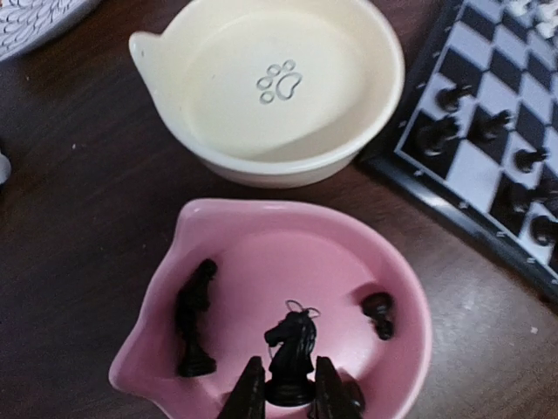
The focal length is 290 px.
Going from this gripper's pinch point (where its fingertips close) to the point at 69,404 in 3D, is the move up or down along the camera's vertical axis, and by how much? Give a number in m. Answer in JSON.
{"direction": "down", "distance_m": 0.081}

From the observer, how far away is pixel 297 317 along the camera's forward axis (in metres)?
0.093

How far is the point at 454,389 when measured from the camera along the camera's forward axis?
0.145 m

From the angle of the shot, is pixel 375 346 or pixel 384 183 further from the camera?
pixel 384 183

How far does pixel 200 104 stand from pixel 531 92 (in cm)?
22.8

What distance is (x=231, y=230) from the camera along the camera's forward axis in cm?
12.8

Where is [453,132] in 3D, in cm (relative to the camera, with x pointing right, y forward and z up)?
(7.8, 11.8, 4.0)

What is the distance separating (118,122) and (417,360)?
0.214 meters

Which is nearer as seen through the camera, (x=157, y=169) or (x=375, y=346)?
(x=375, y=346)

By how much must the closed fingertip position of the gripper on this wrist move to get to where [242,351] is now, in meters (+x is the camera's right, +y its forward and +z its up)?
(-0.024, 0.045, -0.015)

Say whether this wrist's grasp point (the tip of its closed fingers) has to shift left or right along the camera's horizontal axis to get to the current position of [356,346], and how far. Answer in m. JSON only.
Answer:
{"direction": "right", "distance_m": 0.034}

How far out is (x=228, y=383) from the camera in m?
0.136

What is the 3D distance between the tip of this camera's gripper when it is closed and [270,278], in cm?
5.6

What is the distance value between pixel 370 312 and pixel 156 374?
10.3 centimetres

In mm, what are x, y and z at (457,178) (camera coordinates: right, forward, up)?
(93, 142, 22)

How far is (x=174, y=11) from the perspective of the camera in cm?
17.2

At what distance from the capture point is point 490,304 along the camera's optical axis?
0.150 metres

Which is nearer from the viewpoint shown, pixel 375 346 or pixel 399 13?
pixel 375 346

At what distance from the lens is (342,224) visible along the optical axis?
0.388 feet

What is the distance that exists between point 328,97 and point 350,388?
155mm

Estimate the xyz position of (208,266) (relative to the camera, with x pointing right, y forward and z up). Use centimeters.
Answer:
(-3.8, 13.8, -2.4)

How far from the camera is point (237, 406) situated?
6.3cm

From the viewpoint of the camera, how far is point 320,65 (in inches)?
6.08

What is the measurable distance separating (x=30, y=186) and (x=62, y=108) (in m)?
0.062

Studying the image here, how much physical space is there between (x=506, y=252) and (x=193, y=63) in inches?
8.52
